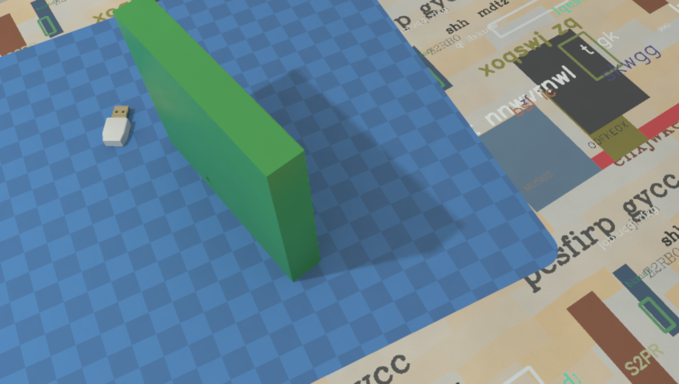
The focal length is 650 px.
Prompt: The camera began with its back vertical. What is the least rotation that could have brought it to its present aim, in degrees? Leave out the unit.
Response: 59

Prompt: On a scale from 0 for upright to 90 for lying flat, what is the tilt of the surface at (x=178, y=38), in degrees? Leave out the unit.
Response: 90

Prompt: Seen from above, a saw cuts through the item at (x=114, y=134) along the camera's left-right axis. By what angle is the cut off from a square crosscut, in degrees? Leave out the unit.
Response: 6

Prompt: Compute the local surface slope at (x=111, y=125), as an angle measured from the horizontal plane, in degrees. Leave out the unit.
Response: 0

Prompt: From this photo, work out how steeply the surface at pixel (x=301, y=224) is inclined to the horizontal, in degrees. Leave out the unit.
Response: 90

